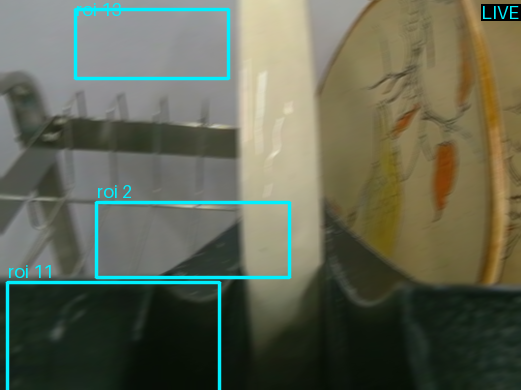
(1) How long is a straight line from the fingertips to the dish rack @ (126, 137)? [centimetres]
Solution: 19 centimetres.
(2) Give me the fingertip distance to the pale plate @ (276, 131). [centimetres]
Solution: 7 centimetres.
